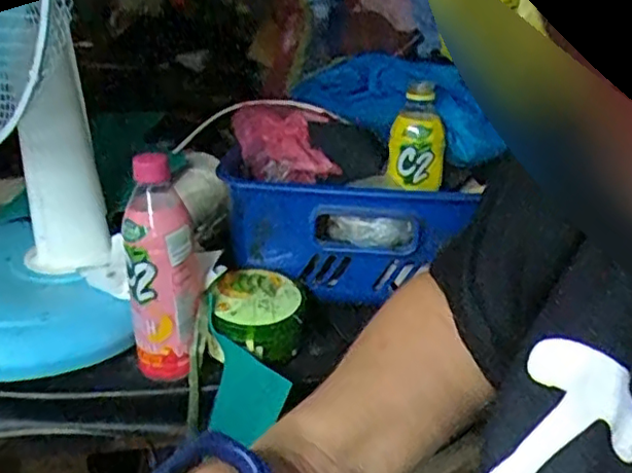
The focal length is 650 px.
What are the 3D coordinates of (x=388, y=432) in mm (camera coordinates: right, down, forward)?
(37, 100, 332)

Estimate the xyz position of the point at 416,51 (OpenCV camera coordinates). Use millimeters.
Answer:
(142, -261, 925)

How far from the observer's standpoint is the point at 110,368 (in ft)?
2.09

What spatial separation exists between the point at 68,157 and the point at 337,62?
1.218 ft

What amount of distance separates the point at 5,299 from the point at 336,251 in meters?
0.32

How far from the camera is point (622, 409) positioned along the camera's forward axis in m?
0.20

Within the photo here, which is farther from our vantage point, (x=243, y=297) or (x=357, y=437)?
(x=243, y=297)

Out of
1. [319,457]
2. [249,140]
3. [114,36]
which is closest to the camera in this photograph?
[319,457]

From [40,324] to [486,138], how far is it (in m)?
0.49

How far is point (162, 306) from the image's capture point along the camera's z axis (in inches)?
22.77

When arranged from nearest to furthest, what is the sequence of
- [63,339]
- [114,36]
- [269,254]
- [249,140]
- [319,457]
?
[319,457] → [63,339] → [269,254] → [249,140] → [114,36]

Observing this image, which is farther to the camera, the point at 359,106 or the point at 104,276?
the point at 359,106

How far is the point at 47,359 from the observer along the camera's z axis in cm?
59.4

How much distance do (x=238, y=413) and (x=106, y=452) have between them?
13.6cm

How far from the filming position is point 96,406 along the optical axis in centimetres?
59.7

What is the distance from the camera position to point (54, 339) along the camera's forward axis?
0.60m

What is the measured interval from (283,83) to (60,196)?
354 millimetres

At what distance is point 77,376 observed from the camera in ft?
2.02

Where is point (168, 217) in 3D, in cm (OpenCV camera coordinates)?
(-12.3, -1.6, 54.5)

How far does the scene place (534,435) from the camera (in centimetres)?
22.2

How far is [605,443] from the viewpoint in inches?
8.01

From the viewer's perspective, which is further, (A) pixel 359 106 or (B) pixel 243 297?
(A) pixel 359 106

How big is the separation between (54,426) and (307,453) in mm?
387
